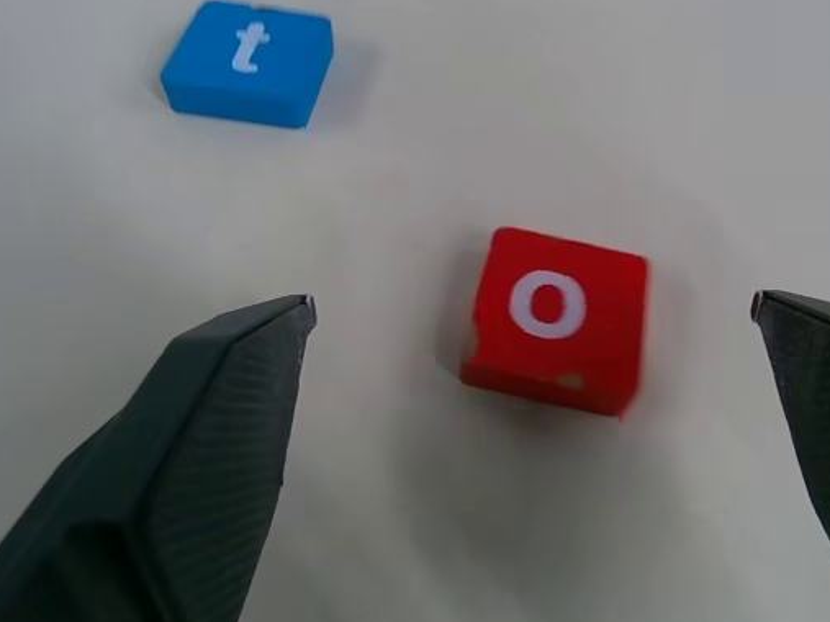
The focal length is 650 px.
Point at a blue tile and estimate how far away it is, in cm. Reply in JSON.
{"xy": [249, 64], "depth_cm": 15.6}
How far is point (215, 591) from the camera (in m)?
0.07
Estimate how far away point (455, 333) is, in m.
0.13
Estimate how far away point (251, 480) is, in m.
0.08
